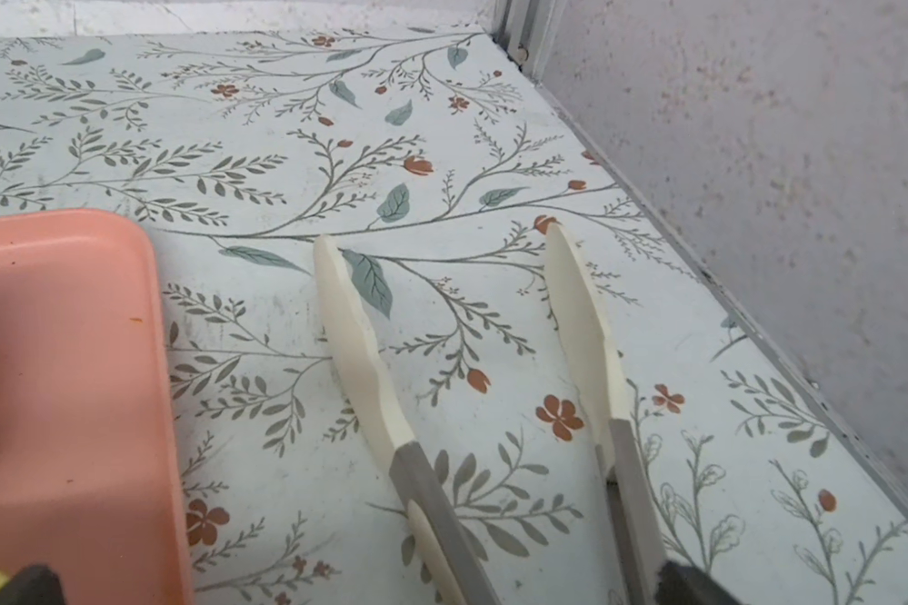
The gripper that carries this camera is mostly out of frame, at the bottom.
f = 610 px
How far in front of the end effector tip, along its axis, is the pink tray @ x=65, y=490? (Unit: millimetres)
Estimated 72 millimetres.
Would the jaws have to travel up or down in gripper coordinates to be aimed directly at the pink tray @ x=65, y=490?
Move down.
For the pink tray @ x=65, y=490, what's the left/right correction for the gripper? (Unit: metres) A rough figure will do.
It comes to 0.09 metres left.
